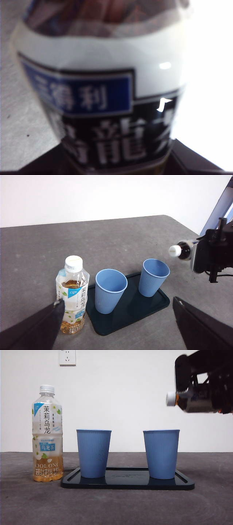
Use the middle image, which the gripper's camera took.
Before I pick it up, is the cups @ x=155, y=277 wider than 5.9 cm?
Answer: Yep.
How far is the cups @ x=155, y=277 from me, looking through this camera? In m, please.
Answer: 0.475 m or so.
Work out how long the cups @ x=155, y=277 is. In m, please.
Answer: My estimate is 0.123 m.
